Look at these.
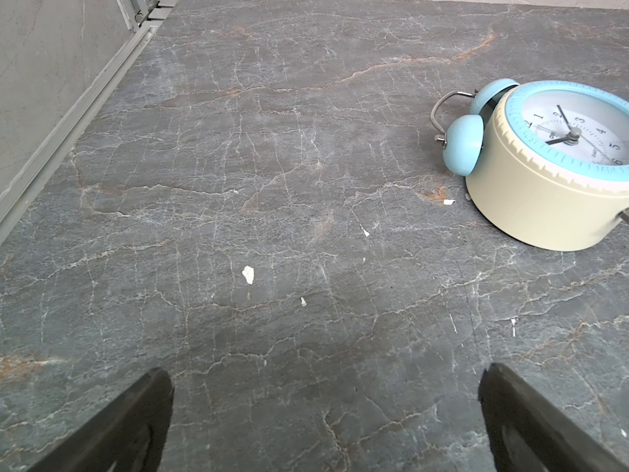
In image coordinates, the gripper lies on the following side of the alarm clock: left.
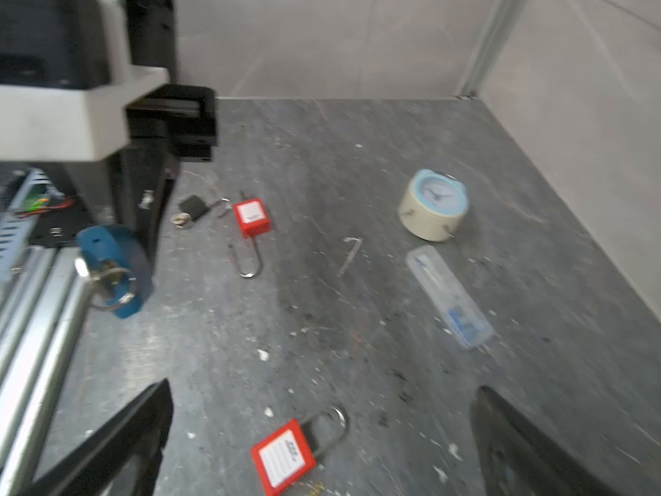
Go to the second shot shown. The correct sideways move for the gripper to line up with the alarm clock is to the right.
